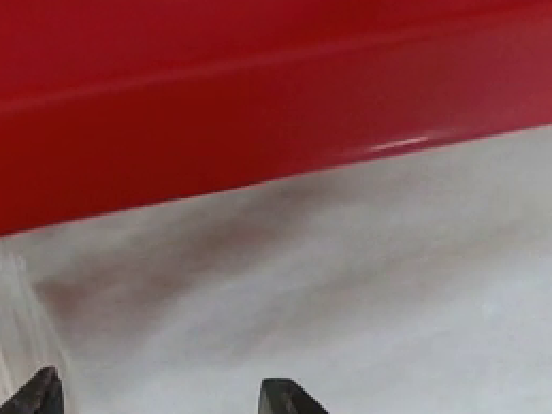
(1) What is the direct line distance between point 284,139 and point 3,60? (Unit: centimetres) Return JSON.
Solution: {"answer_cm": 2.7}
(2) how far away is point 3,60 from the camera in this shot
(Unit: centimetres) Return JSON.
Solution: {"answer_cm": 7.7}
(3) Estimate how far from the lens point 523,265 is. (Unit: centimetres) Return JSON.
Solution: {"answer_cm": 20.2}
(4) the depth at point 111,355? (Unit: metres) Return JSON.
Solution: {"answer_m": 0.178}
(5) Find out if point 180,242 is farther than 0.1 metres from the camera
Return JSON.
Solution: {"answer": true}
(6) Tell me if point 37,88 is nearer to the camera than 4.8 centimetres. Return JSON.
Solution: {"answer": false}
